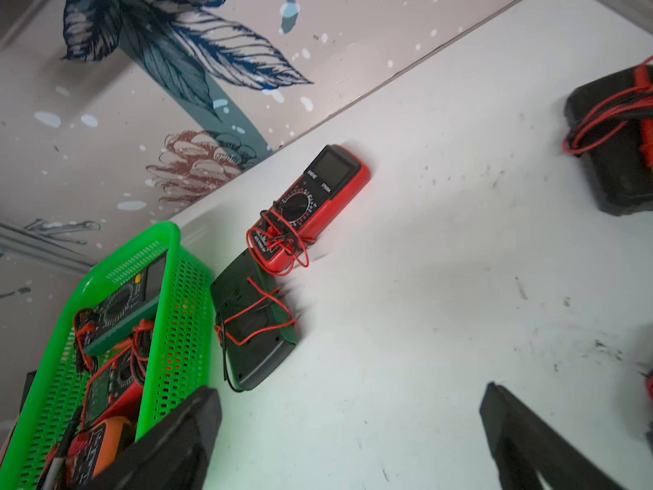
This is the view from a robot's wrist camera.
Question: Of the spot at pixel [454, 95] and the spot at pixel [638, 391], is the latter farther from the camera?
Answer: no

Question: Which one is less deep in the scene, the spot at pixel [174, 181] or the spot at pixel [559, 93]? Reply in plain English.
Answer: The spot at pixel [559, 93] is closest.

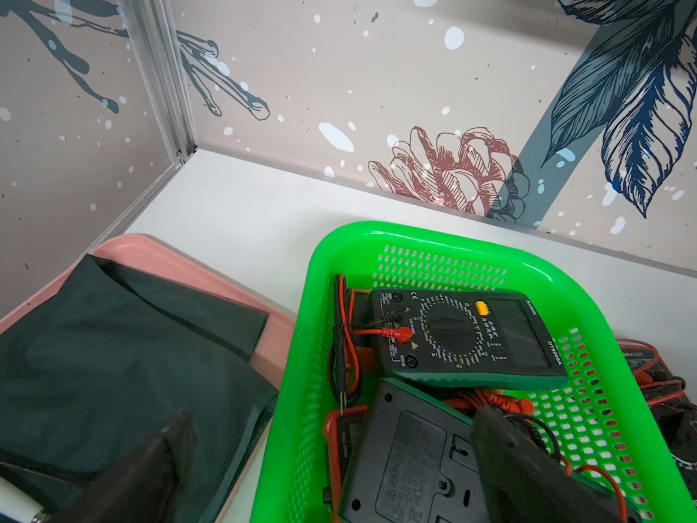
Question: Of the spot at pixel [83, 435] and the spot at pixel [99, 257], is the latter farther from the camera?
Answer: yes

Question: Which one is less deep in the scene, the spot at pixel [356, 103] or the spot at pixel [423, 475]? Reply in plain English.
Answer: The spot at pixel [423, 475] is closest.

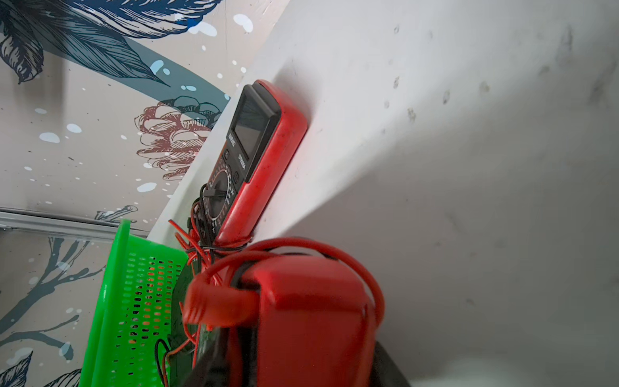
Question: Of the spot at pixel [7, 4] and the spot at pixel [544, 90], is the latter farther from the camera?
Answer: no

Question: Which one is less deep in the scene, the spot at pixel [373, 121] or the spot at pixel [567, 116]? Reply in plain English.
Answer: The spot at pixel [567, 116] is closest.

